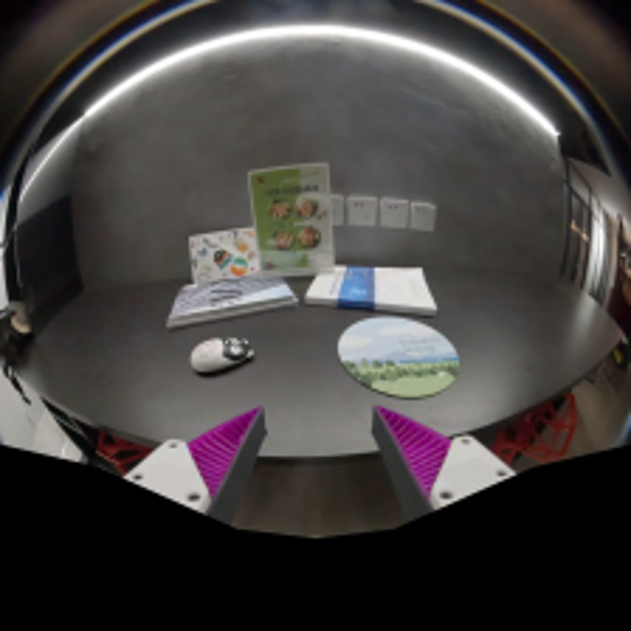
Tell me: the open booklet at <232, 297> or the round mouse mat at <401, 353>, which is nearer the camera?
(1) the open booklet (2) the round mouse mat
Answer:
(2)
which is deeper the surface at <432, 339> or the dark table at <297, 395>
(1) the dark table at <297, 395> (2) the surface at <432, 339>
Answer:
(2)
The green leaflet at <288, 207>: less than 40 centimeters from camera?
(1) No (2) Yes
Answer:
(1)
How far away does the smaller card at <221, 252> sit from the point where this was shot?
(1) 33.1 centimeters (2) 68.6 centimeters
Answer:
(2)
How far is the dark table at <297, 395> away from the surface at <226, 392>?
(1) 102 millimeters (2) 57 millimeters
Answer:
(1)
